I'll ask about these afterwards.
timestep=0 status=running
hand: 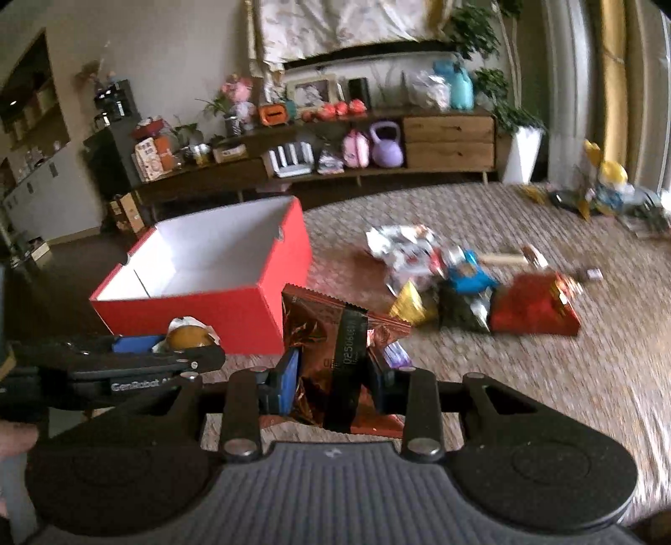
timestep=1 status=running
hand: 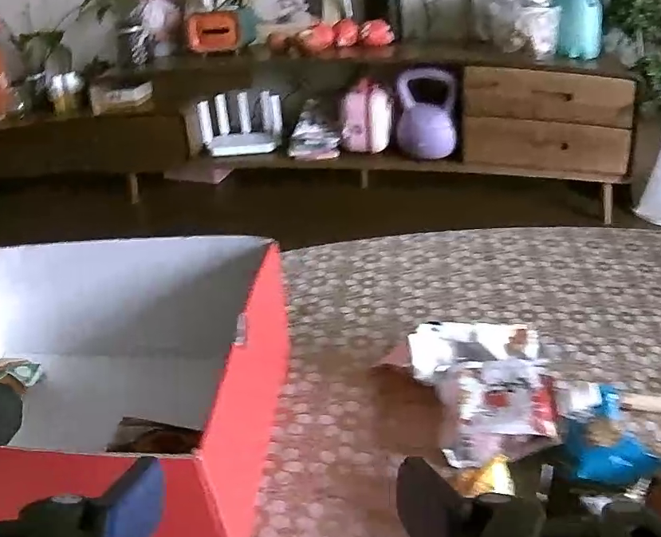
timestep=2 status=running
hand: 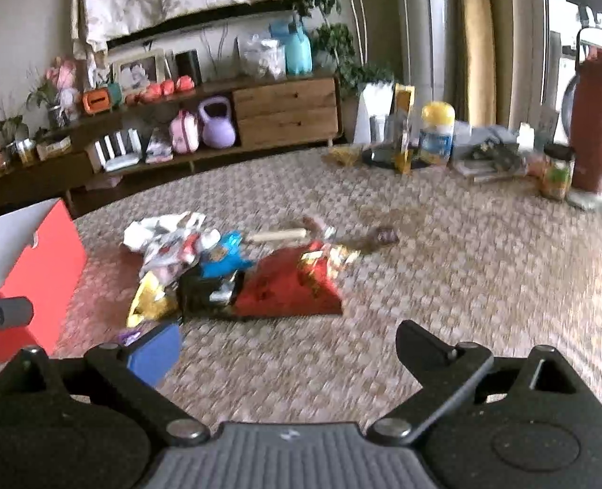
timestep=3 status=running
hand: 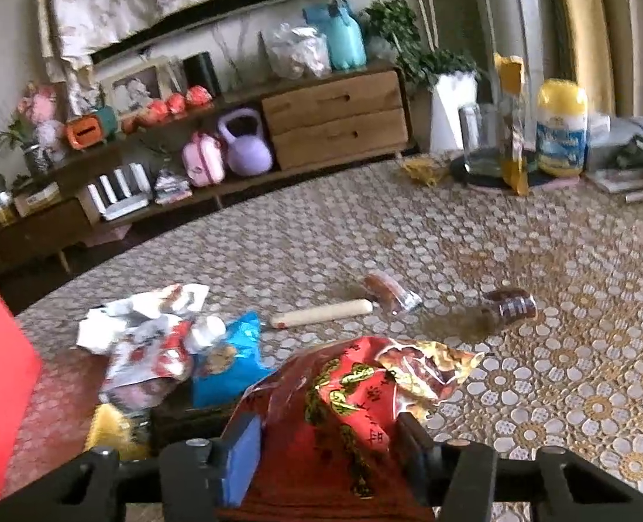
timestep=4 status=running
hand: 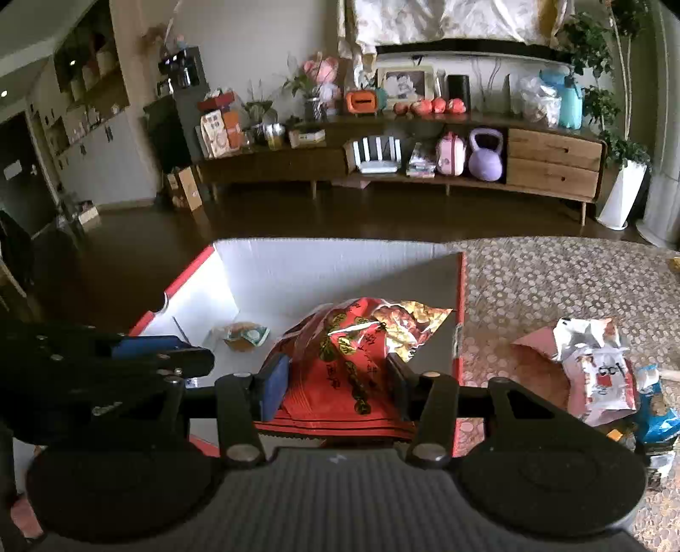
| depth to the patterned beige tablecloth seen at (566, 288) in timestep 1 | 21.7 inches. |
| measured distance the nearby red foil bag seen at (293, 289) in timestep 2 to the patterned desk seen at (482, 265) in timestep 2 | 9.3 inches. |
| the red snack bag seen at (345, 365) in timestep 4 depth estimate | 5.1 inches. |
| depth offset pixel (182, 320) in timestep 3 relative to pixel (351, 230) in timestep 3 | -4.9 inches. |
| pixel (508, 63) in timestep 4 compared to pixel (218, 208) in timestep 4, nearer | Pixel (508, 63) in timestep 4. |
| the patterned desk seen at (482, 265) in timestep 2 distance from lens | 15.3 inches. |
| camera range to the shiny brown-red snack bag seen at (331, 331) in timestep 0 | 5.3 inches. |
